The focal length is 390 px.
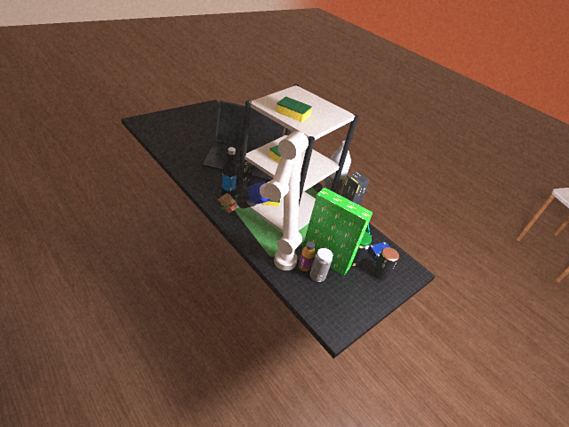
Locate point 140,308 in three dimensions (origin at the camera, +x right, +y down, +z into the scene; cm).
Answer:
(-72.7, 47.7, 195.3)

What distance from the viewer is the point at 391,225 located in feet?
8.999

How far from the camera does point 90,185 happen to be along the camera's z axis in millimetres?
2566

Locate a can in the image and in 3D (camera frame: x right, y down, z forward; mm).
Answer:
(385, 263), at (368, 183, 1414)

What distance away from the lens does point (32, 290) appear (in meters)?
1.934

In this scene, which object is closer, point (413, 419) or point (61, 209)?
point (413, 419)

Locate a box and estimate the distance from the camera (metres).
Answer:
(337, 228), 1.362 metres

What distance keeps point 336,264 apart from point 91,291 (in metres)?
1.310

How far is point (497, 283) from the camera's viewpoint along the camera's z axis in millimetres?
2479

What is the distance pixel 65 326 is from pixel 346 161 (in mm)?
1501

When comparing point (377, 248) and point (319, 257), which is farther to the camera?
point (377, 248)

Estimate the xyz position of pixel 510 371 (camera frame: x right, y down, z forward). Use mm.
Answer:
(1175, 819, 2015)

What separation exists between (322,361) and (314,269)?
2.390 ft

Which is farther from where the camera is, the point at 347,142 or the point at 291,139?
the point at 347,142

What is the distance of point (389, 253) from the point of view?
141.5 cm

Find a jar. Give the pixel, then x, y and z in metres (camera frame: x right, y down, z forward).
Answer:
[321,264], at (0.129, 0.178, 1.355)

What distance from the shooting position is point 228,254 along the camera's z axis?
2.305 metres

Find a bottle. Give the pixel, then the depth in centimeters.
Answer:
[229,173], 161.0 centimeters

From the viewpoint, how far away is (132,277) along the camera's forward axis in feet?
6.826

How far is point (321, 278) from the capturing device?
140.6cm

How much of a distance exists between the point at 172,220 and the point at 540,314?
7.620 feet
